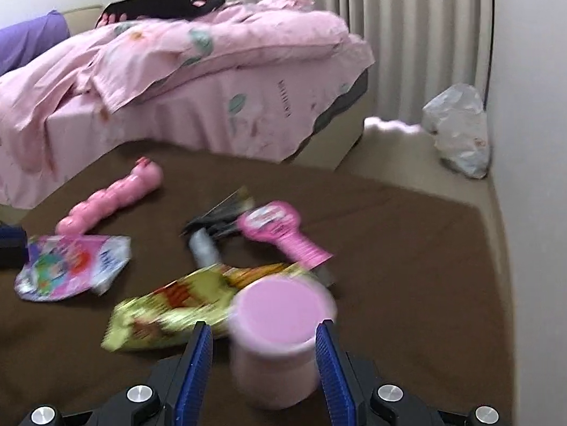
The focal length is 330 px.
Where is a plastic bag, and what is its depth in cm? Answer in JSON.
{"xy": [459, 137], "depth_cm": 132.9}
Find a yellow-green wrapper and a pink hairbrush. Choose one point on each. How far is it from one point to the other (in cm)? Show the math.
Yellow-green wrapper: pixel (177, 312), depth ≈ 21.2 cm
Pink hairbrush: pixel (279, 231), depth ≈ 28.6 cm
Difference across the image ≈ 9.1 cm
Depth difference = 28.6 − 21.2 = 7.4 cm
Distance = √(difference across the image² + depth difference²) = √(9.1² + 7.4²) = 11.7 cm
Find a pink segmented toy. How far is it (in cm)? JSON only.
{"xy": [113, 201], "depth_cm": 32.9}
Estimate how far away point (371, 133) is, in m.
1.81
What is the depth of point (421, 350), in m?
0.21
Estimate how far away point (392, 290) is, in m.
0.26
